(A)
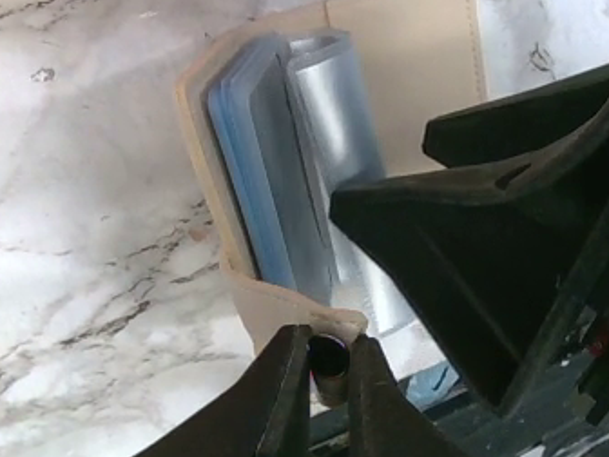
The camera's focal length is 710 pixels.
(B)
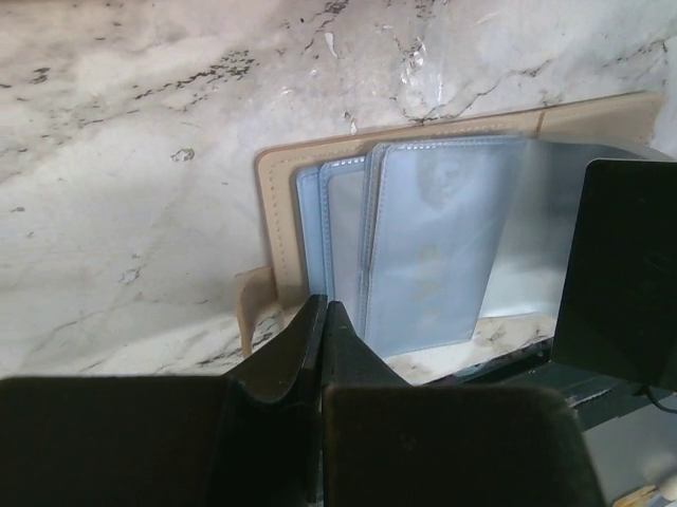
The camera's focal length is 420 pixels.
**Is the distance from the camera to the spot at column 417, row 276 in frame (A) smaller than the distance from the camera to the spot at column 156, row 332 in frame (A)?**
yes

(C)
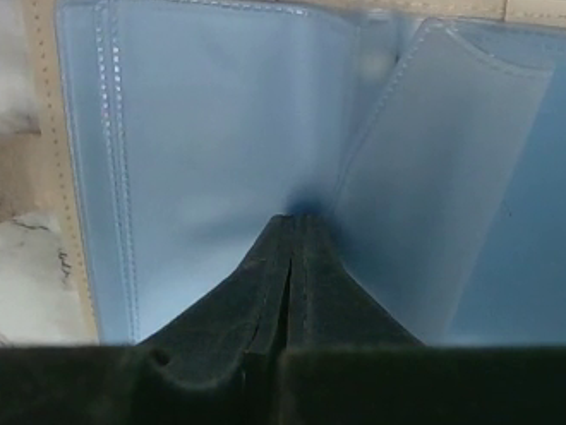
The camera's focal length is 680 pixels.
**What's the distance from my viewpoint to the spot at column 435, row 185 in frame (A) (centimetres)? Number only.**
17.4

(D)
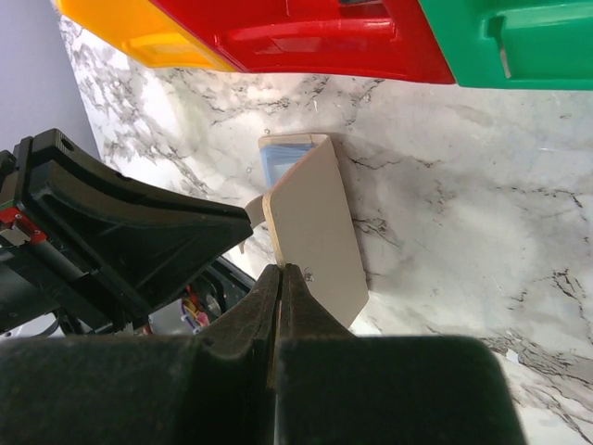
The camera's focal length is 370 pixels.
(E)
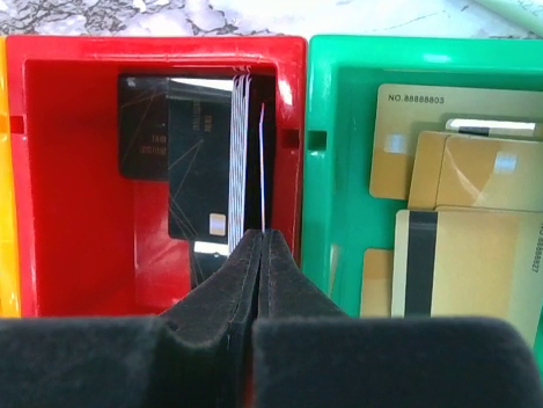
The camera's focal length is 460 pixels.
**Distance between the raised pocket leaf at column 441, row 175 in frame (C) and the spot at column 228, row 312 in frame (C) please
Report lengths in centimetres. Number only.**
6.1

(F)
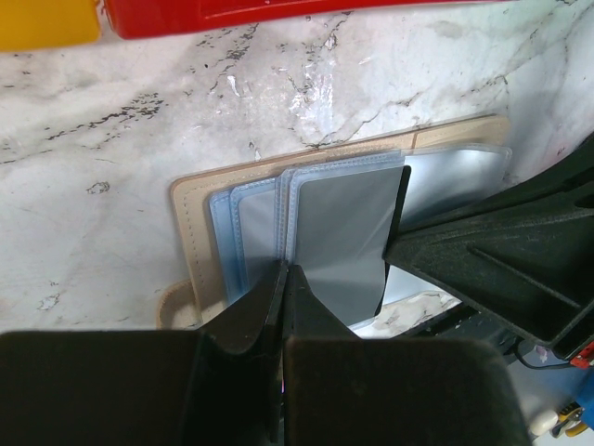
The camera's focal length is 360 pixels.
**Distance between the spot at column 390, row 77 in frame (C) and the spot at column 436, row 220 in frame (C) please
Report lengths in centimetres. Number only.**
3.2

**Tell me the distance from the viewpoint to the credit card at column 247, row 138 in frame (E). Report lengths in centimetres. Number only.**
18.4

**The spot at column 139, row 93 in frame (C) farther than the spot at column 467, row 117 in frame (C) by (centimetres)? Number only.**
2.0

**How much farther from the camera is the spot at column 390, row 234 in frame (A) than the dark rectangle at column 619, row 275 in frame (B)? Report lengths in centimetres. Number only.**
6.2

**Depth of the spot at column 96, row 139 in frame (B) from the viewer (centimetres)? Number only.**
10.6

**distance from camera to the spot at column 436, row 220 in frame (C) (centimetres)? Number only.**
13.9

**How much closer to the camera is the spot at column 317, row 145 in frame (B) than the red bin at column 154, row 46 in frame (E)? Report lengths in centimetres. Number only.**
3.5

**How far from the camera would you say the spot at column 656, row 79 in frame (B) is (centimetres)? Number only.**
16.3

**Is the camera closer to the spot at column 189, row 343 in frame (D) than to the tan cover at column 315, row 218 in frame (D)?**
yes

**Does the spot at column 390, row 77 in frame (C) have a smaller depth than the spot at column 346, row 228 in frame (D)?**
yes

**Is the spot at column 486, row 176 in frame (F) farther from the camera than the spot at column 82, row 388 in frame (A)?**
no

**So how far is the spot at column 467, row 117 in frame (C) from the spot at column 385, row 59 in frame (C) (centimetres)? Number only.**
2.0

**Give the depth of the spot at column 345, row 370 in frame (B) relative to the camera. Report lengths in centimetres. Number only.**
8.3

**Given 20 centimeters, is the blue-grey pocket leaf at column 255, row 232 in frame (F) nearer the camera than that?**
yes

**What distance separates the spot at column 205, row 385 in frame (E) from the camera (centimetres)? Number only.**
5.0

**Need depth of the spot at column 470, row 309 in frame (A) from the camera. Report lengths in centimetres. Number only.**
18.4

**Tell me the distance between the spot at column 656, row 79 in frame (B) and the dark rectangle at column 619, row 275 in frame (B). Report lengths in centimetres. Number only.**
8.9

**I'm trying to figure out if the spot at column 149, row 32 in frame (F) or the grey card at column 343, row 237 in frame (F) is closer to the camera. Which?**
spot at column 149, row 32 in frame (F)

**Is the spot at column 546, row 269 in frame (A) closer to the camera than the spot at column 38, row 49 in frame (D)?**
yes

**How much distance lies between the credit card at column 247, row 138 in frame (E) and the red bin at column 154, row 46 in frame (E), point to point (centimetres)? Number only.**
4.9

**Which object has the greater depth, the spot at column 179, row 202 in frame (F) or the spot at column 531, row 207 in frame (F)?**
spot at column 531, row 207 in frame (F)

